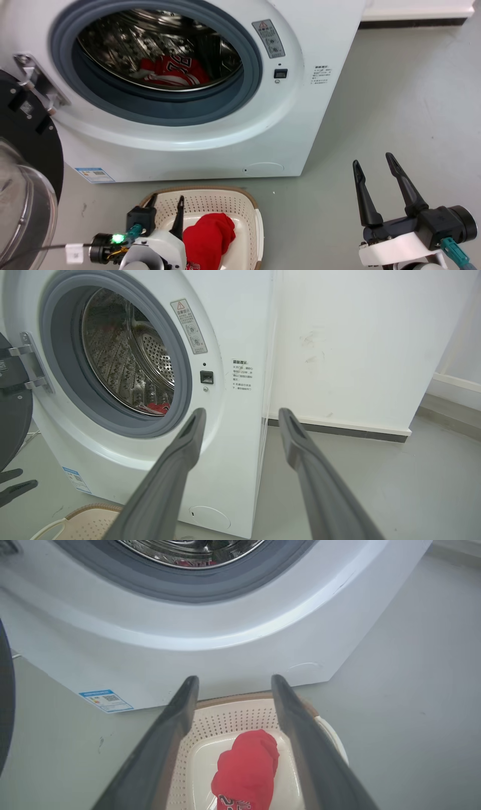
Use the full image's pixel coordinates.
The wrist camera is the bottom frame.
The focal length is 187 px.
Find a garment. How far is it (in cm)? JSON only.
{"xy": [246, 768], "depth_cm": 34.1}
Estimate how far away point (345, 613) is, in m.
0.307
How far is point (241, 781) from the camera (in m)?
0.332
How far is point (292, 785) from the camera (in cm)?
40.2
